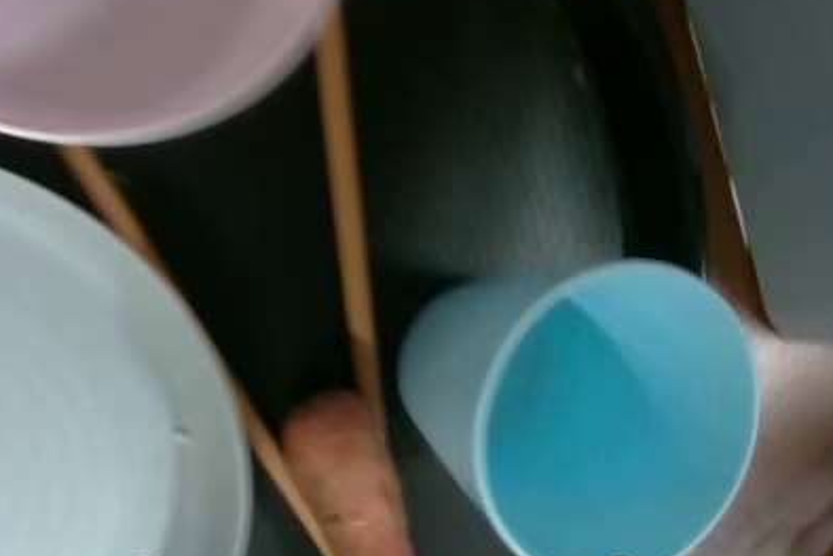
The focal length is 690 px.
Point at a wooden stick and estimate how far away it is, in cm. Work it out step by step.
Position in the image: (335, 79)
Edge pixels: (328, 23), (368, 401)
Size in the image = √((368 − 328)² + (401 − 23)²) = 380 px
Physical size ≈ 11.5 cm
Distance from the camera = focal length × physical size ÷ size in the image = 690 × 11.5 ÷ 380 = 20.9 cm
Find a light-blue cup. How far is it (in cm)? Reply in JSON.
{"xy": [580, 377], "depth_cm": 21.5}
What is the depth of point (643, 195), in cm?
24.3
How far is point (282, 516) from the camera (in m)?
0.23
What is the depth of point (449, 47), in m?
0.22
